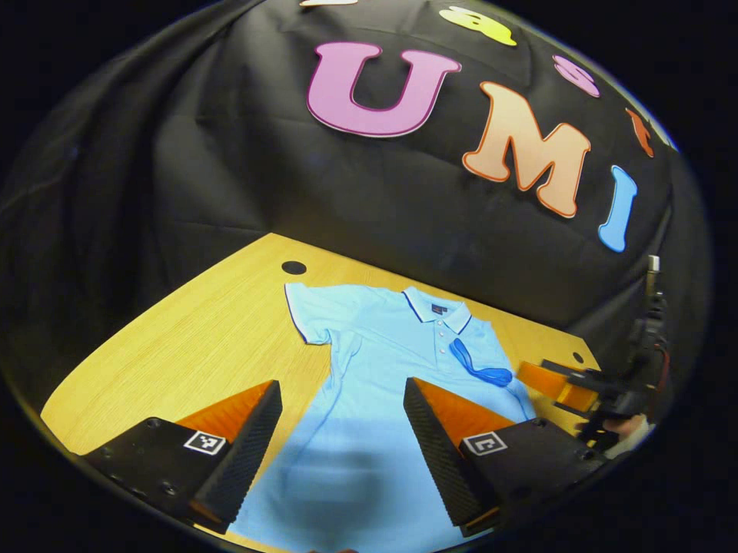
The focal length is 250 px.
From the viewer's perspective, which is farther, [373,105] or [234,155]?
[234,155]

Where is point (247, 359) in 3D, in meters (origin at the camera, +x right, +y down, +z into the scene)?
(-0.153, 0.121, 0.269)

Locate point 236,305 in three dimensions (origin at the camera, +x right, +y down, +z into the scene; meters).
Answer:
(-0.210, 0.051, 0.347)

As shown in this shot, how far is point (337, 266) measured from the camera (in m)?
0.543

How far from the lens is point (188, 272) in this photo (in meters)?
0.620

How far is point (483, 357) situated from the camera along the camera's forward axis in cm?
38.5

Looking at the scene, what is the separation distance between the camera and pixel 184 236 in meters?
0.569

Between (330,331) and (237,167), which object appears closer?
(330,331)

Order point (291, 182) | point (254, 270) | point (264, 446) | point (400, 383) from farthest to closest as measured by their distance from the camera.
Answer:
point (291, 182)
point (254, 270)
point (400, 383)
point (264, 446)

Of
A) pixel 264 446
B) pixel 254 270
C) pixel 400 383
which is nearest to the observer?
pixel 264 446

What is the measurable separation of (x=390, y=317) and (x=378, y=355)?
10.2cm

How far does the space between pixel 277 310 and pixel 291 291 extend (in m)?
0.059

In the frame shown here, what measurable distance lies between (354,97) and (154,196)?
66.6cm

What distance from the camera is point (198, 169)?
49.0cm

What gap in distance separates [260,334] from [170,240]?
57.4 cm

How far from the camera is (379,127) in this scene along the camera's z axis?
16.90 inches

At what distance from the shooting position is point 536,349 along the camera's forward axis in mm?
451

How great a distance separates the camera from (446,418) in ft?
0.316

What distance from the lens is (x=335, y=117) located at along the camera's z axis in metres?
0.429

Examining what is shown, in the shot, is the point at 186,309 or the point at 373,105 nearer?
the point at 186,309

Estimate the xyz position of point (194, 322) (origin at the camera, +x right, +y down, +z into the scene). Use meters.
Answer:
(-0.252, 0.076, 0.286)

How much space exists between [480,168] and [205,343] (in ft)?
1.989

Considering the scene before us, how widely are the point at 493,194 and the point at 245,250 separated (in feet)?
1.855
